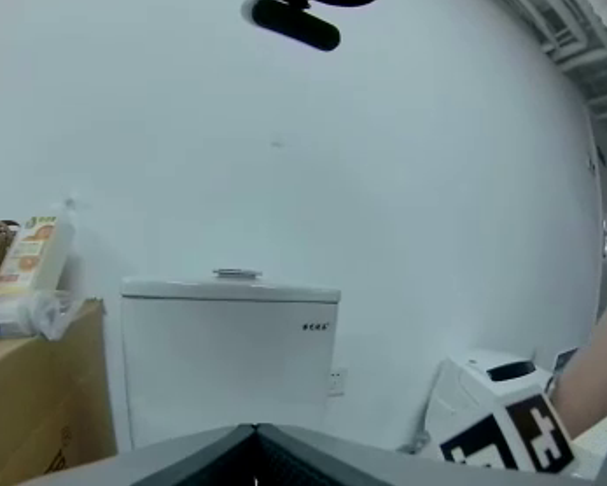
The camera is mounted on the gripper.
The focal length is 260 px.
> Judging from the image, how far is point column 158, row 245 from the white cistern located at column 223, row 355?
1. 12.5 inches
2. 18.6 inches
1
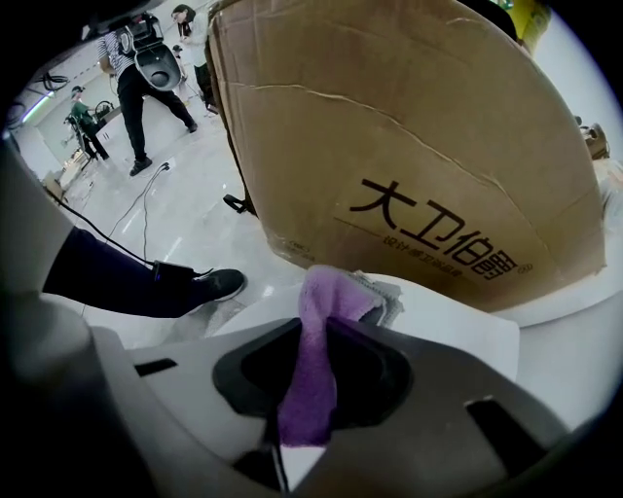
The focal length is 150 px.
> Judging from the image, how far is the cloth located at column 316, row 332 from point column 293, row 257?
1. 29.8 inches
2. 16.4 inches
2
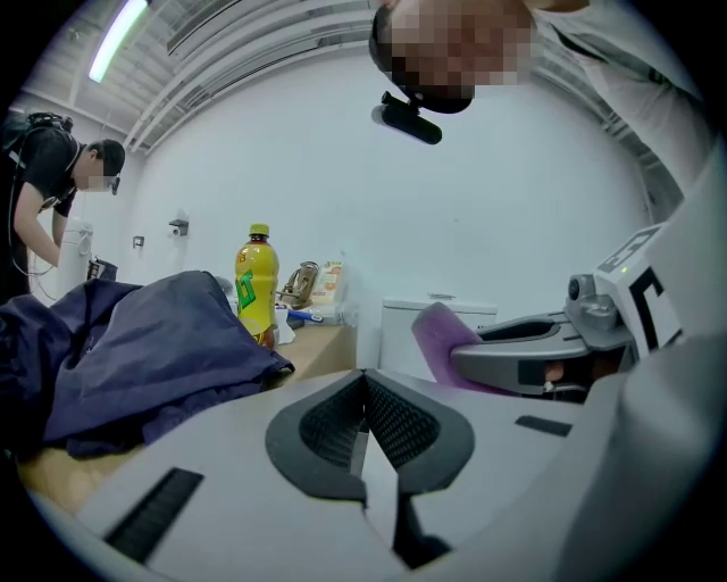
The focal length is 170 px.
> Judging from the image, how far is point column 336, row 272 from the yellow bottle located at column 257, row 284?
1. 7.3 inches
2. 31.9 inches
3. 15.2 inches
3
